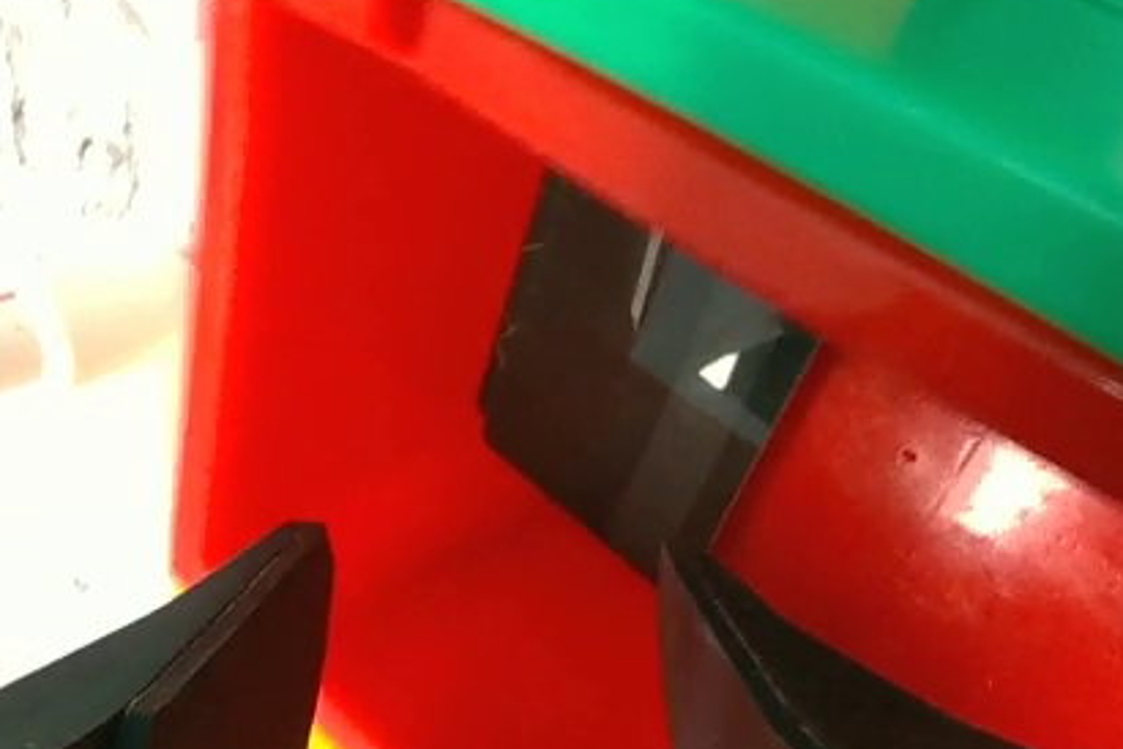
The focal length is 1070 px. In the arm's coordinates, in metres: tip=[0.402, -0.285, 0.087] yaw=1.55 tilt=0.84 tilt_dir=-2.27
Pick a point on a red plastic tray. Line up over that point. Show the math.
Red plastic tray: pixel (1118, 597)
Where the gripper would land: (706, 444)
Error right in the image ≈ 0.066 m
Error up in the image ≈ -0.011 m
Image right, in the arm's axes = (cos(yaw), sin(yaw)) = (cos(1.55), sin(1.55)) = (0.021, 1.000)
Image up, in the arm's axes = (-sin(yaw), cos(yaw)) = (-1.000, 0.021)
Move = error right · image right + error up · image up = 0.066 · (0.021, 1.000) + (-0.011) · (-1.000, 0.021) = (0.012, 0.066) m
Target = tip + move = (0.402, -0.285) + (0.012, 0.066) = (0.414, -0.219) m
Length of the move = √(0.012² + 0.066²) = 0.067 m
Lined up to begin with (within 0.02 m)? 0.067 ≥ 0.02, so no
